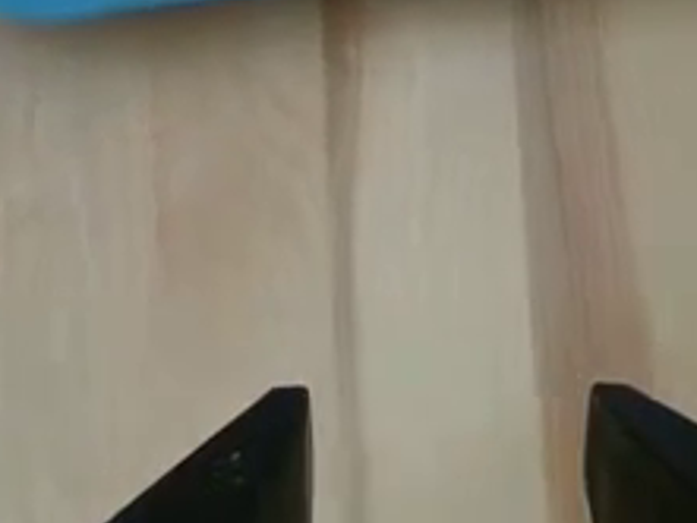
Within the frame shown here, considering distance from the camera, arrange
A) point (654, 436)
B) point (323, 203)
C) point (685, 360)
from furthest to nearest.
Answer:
point (323, 203) > point (685, 360) > point (654, 436)

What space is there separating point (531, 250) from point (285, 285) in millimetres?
61

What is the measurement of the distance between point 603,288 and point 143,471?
12.2 cm

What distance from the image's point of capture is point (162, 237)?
264 mm

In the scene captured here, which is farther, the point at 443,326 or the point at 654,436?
the point at 443,326

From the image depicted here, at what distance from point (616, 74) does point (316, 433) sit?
112mm

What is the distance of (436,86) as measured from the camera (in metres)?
0.253

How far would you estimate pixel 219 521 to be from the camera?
0.245 feet

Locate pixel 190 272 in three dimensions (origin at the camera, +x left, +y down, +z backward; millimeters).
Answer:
(40, 3, -261)

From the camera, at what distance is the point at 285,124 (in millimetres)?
261

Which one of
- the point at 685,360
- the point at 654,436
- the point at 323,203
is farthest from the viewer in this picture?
the point at 323,203

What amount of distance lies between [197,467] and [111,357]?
0.606ft

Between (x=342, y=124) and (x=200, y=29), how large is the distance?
4.7cm

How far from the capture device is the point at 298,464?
0.295ft

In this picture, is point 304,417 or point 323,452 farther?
point 323,452

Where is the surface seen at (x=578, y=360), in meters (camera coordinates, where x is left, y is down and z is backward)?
(-0.053, 0.023, -0.236)

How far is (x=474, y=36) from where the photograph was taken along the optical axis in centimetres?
25.2

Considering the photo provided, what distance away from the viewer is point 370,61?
25.8cm

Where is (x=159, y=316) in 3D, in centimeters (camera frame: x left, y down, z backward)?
(4.8, 1.4, -26.2)

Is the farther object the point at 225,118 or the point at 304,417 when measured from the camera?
the point at 225,118

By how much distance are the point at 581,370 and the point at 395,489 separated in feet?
0.170

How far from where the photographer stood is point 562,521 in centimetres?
23.2

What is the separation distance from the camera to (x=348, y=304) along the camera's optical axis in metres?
0.251
